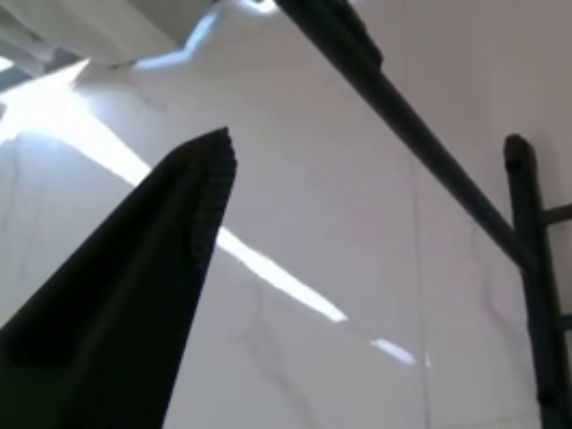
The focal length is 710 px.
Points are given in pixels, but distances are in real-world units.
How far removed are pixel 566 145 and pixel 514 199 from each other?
0.367 ft

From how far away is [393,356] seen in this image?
924mm

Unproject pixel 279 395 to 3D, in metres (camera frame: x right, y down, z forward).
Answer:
(-0.004, 0.249, 1.003)

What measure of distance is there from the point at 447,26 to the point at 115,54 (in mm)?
706

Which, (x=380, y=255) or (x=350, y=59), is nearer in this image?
(x=350, y=59)

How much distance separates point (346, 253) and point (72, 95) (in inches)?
32.38

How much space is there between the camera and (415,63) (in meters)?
1.109

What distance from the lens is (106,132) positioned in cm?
147.5

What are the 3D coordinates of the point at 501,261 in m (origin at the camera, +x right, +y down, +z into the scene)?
(0.280, 0.064, 0.886)

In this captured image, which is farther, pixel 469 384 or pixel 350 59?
pixel 469 384

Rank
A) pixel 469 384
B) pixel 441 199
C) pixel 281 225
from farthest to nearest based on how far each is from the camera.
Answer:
pixel 281 225
pixel 441 199
pixel 469 384

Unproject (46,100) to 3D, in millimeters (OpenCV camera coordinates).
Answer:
(-501, -250, 1631)

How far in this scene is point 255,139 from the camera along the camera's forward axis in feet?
4.059

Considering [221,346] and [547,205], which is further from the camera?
[221,346]

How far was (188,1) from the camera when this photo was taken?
4.579 ft

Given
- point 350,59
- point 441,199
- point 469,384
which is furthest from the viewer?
point 441,199

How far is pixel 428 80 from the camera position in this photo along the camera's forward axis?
1080 mm

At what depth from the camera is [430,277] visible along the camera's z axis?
93.8cm

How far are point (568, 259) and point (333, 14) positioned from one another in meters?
0.516

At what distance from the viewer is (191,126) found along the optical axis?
131.9 centimetres

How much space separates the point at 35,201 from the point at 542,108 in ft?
3.343

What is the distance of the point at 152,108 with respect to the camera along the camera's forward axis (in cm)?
142.6

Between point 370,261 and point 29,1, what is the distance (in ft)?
2.752
